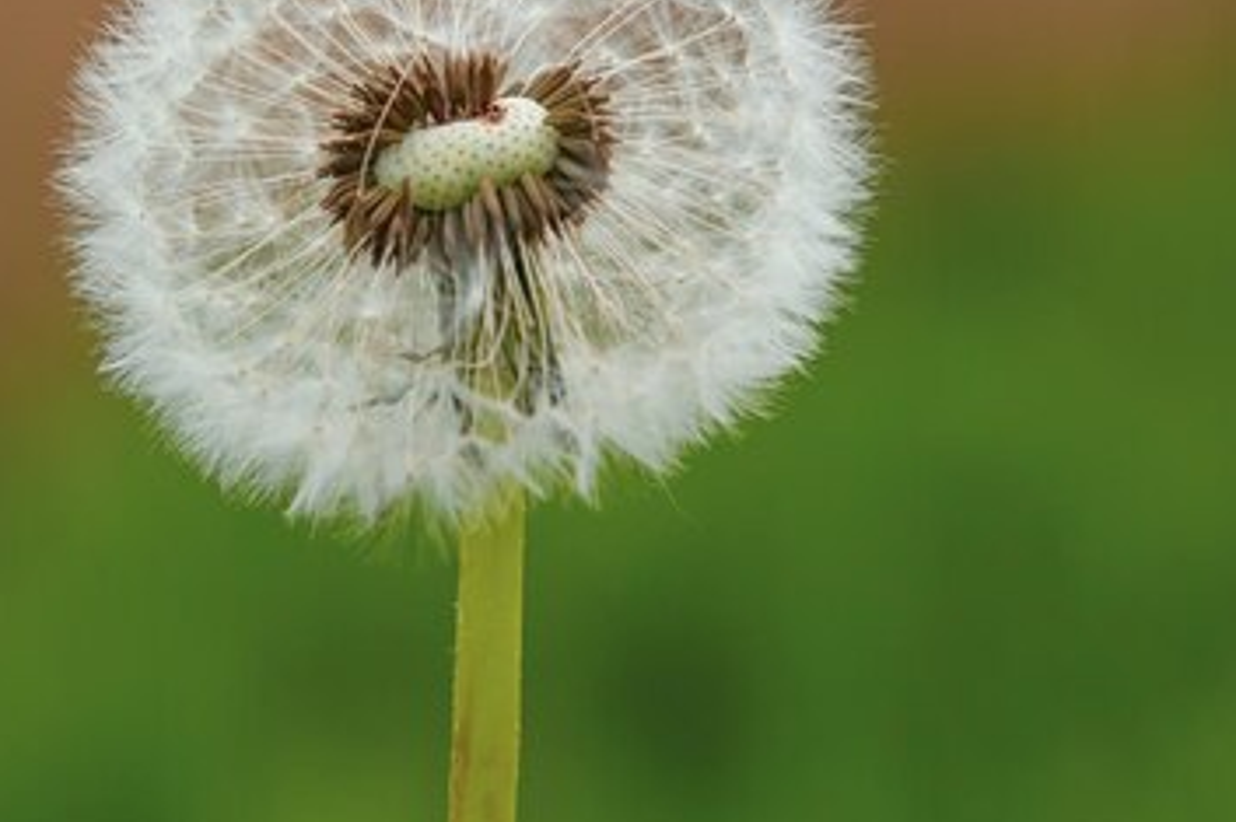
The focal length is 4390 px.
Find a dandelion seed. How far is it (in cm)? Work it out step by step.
Location: (456, 173)
Opposite edges: (78, 222), (856, 117)
Apparent size = √((856 − 78)² + (222 − 117)²) = 785 px
Actual size ≈ 4.4 cm
Depth = focal length × actual size ÷ apparent size = 4390 × 4.4 ÷ 785 = 24.6 cm
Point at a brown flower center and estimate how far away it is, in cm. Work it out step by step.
Location: (463, 159)
Opposite edges: (323, 176), (610, 138)
Apparent size = √((610 − 323)² + (176 − 138)²) = 290 px
Actual size ≈ 1.6 cm
Depth = focal length × actual size ÷ apparent size = 4390 × 1.6 ÷ 290 = 24.2 cm
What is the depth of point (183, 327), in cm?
25.1
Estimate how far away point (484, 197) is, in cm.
23.7
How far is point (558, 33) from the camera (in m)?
0.25
